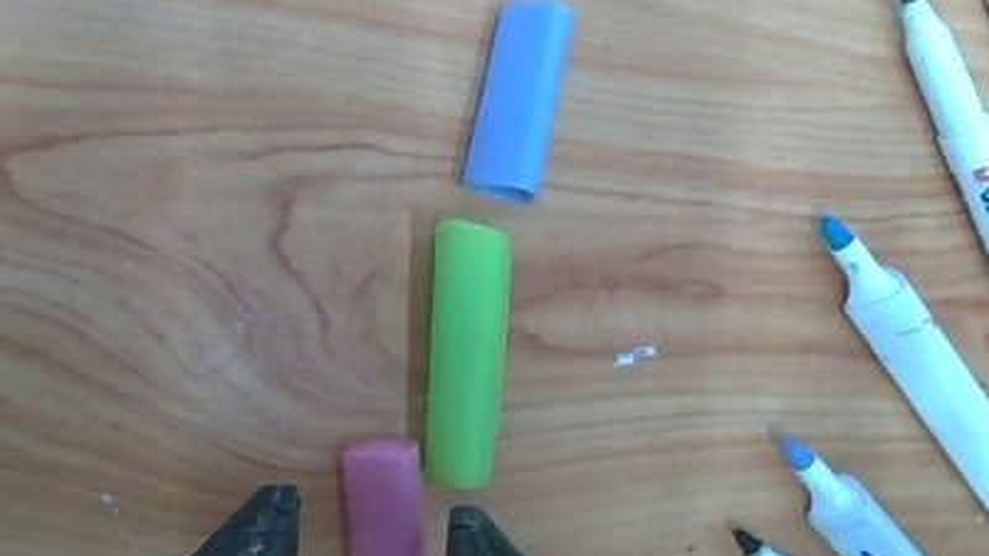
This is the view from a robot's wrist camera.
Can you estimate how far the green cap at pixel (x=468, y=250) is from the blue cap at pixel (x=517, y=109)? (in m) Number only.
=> 0.024
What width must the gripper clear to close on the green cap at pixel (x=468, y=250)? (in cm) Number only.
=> 1.2
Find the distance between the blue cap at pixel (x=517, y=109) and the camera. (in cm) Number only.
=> 15.1
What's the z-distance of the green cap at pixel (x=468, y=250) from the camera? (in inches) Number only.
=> 5.9
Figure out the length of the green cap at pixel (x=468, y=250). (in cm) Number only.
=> 4.1
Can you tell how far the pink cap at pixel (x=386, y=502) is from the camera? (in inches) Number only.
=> 6.0
